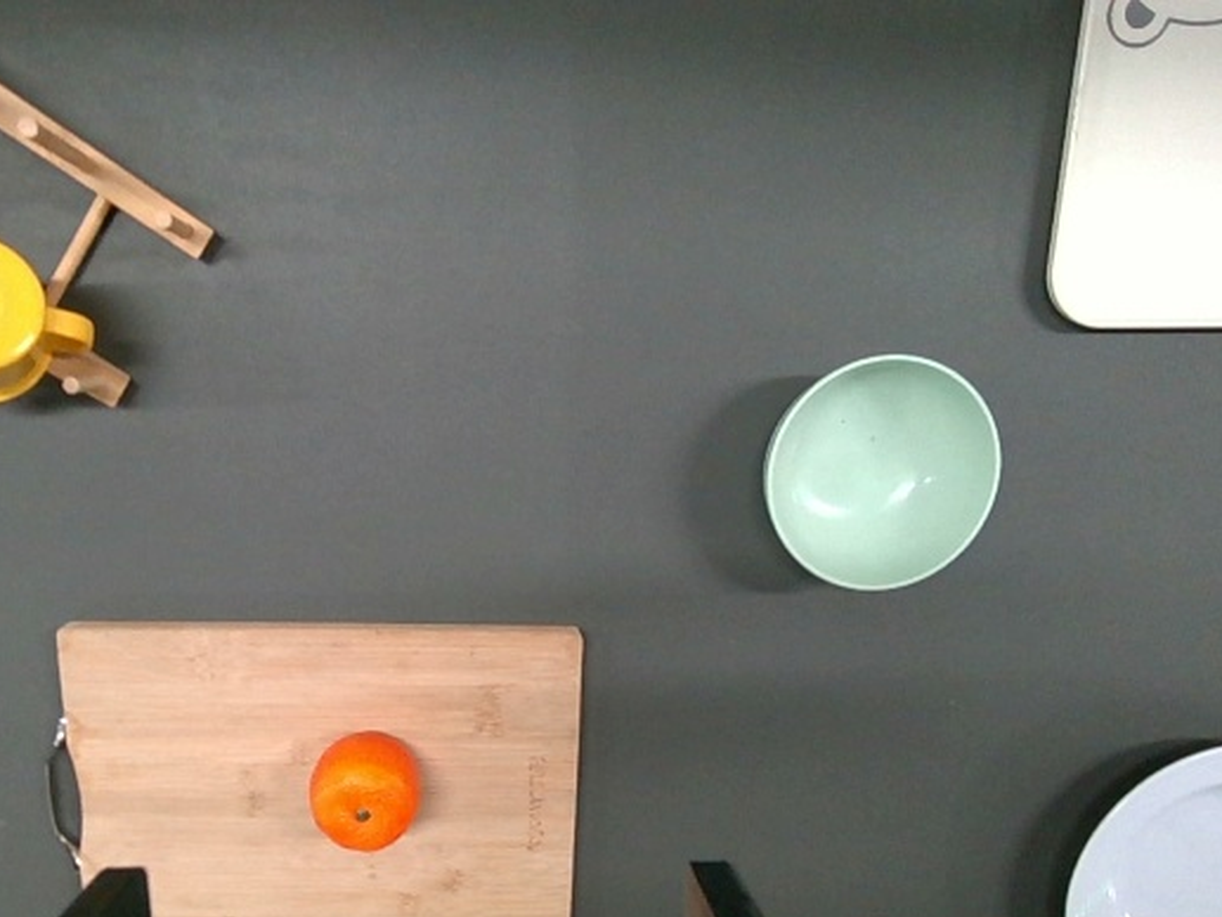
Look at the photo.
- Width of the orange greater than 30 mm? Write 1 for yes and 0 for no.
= 1
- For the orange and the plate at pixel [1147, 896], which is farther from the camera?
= plate
